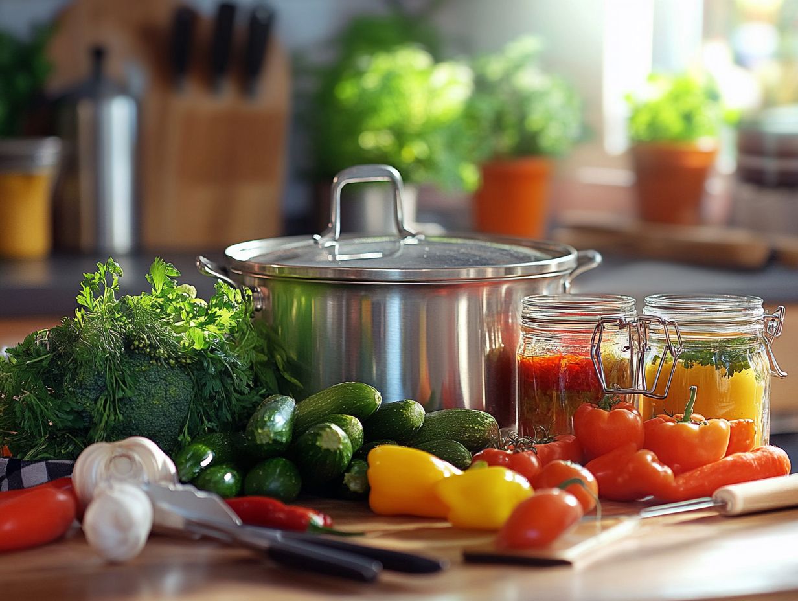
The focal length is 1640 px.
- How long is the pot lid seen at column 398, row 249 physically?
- about 24.9 centimeters
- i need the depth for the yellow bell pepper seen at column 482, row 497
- about 98.6 centimeters
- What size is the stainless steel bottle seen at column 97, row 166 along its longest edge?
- about 27.0 centimeters
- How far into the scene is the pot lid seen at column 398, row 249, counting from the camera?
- about 120.4 centimeters
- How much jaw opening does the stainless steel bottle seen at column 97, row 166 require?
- about 9.3 centimeters
